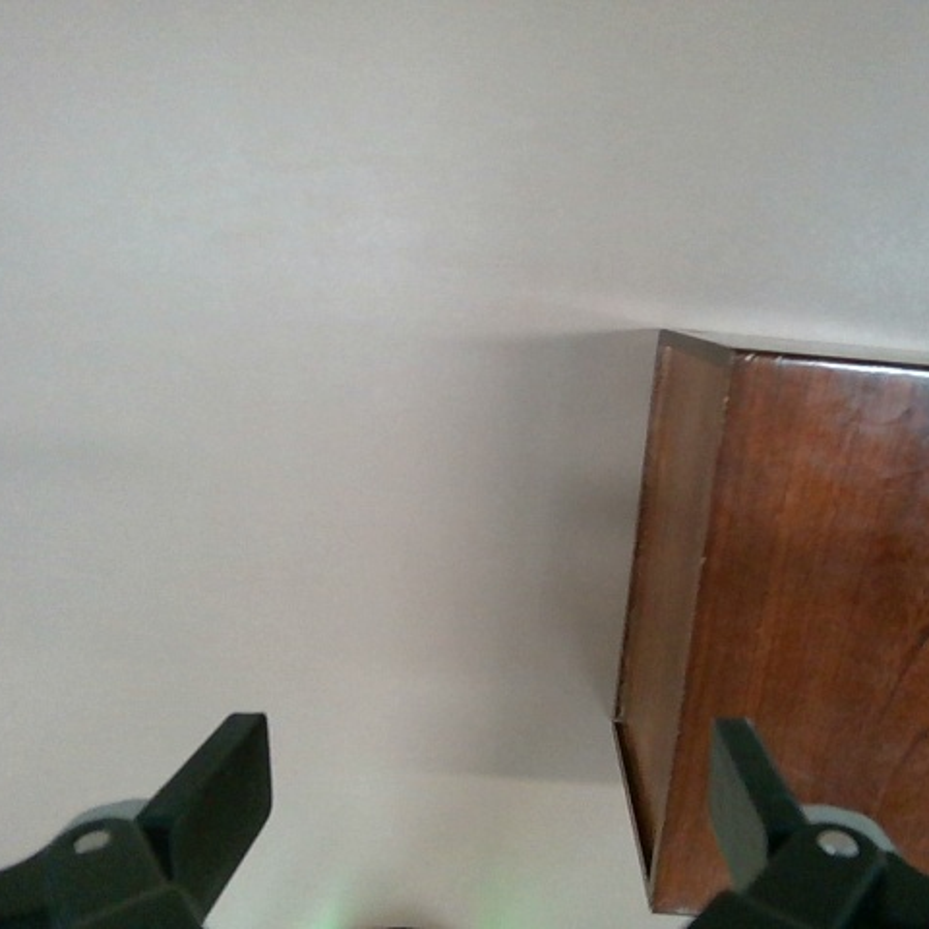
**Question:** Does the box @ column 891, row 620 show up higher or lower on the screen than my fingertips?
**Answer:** Higher.

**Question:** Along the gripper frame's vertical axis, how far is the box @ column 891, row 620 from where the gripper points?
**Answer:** Down: 0.041 meters.

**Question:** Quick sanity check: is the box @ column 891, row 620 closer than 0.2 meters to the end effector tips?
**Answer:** No.

